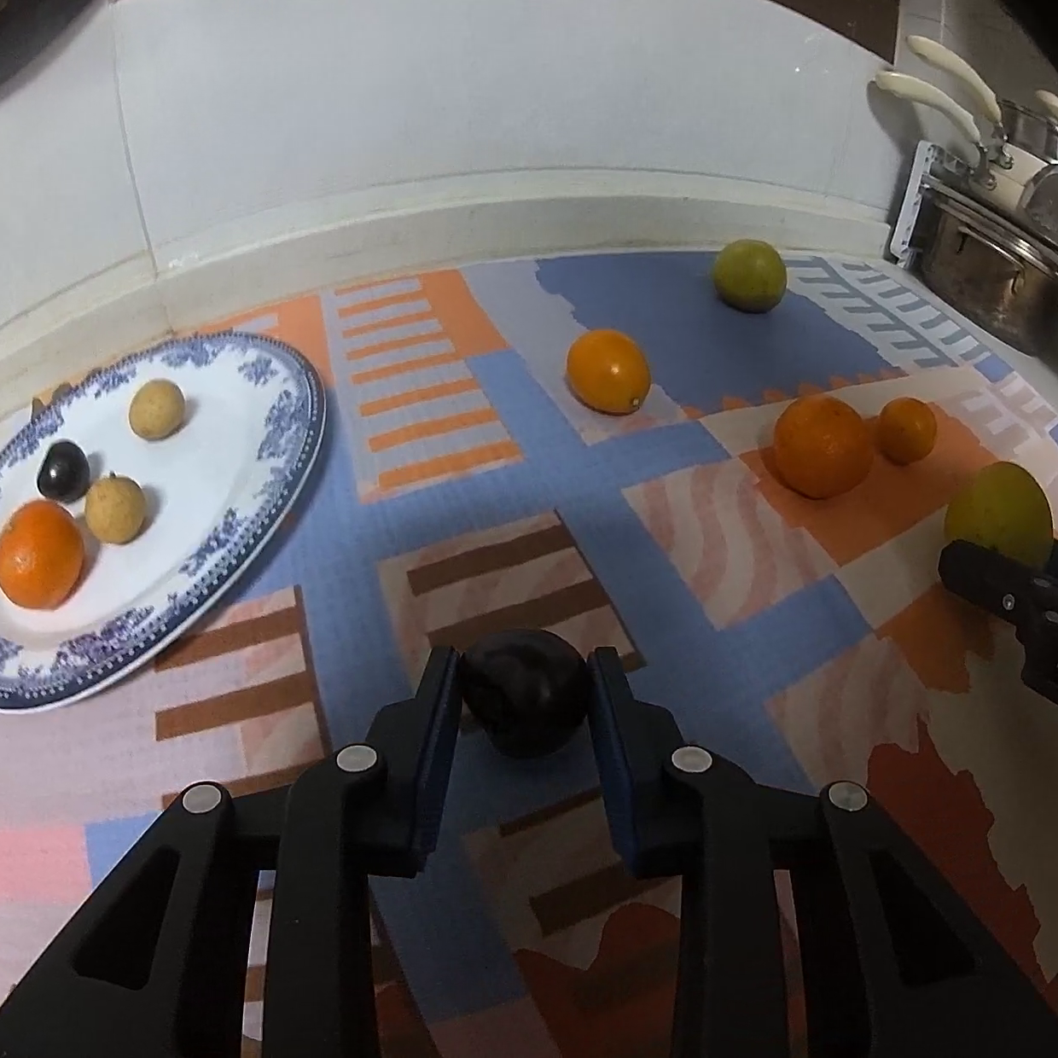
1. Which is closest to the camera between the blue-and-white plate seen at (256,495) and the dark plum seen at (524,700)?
the dark plum
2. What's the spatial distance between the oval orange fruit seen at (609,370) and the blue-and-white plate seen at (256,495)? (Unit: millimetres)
137 millimetres
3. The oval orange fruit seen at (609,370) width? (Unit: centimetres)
3 centimetres
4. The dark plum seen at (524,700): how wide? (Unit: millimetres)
26 millimetres
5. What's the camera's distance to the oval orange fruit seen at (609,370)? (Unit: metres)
0.19 metres
